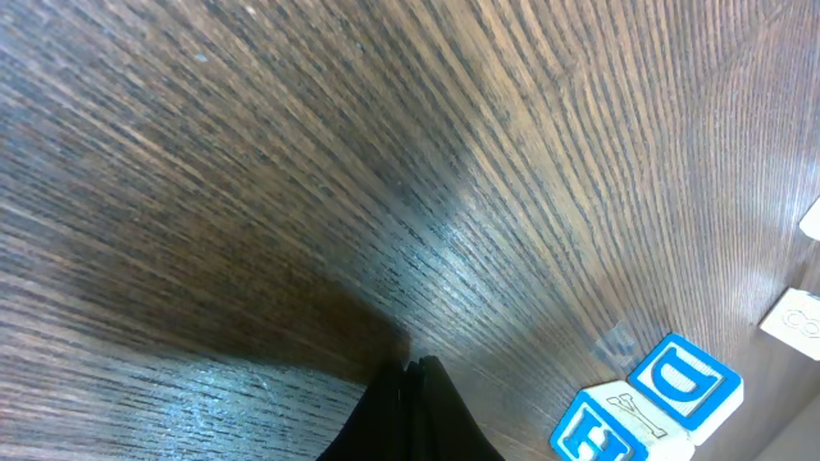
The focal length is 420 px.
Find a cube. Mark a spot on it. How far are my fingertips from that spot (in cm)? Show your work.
Where the fingertips would meet: pixel (407, 378), depth ≈ 9.5 cm
Cube: pixel (689, 384), depth ≈ 16.6 cm
Forward = object depth − fingertip depth = 16.6 − 9.5 = 7.1 cm
Right of the fingertips ≈ 11.3 cm
Down from the fingertips ≈ 2.8 cm
Straight-line distance = √(forward² + right² + down²) = √(7.1² + 11.3² + 2.8²) = 13.6 cm
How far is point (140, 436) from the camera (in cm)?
7.1
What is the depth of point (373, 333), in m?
0.088
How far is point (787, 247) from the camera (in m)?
0.206
